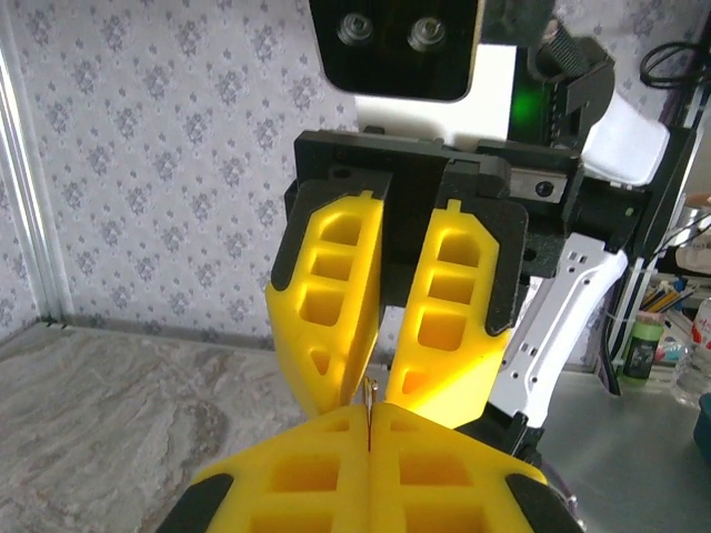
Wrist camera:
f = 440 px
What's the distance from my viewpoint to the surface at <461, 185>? 0.127 meters
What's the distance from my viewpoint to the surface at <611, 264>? 0.416 meters
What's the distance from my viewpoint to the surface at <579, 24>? 0.580 meters
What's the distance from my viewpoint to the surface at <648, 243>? 0.416 meters
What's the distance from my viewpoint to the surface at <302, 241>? 0.122 meters
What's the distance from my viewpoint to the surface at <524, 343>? 0.436 meters
